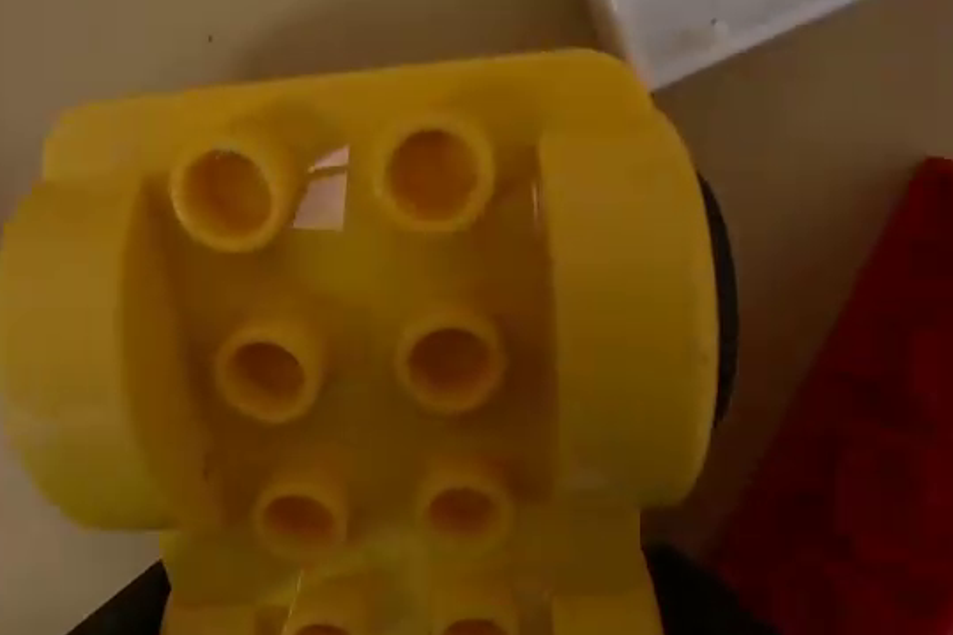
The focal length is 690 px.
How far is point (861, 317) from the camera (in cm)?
8.0
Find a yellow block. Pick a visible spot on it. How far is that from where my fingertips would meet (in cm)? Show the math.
Where the fingertips would meet: pixel (418, 593), depth: about 9.5 cm
Yellow block: pixel (356, 290), depth: about 6.0 cm
Forward = object depth - fingertip depth = 6.0 - 9.5 = -3.5 cm
Right of the fingertips: about -0.6 cm
Down from the fingertips: about -3.9 cm
Total distance = sqrt(forward^2 + right^2 + down^2) = sqrt((-3.5)^2 + (-0.6)^2 + (-3.9)^2) = 5.3 cm
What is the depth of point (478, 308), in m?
0.059
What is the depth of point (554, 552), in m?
0.069
